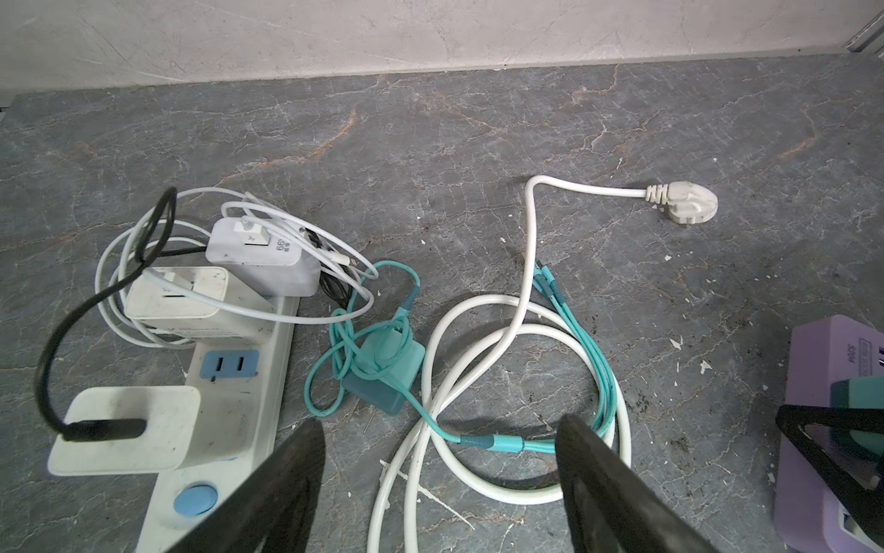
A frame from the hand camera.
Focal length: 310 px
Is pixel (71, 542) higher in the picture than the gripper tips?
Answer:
No.
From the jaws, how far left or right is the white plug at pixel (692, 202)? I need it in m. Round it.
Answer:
Right by 0.22 metres.
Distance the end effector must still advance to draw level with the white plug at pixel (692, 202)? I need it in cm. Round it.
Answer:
~20 centimetres.
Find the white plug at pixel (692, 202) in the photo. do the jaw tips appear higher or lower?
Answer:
Lower.
